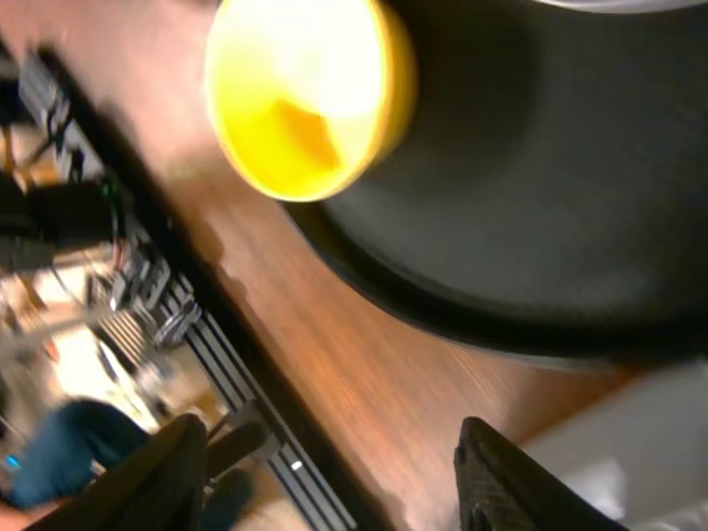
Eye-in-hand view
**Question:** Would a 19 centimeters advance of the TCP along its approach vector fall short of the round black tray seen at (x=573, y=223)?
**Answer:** no

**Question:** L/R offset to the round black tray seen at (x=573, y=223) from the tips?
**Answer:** To be in line with the round black tray seen at (x=573, y=223), the fingertips should slide 11.5 centimeters to the right.

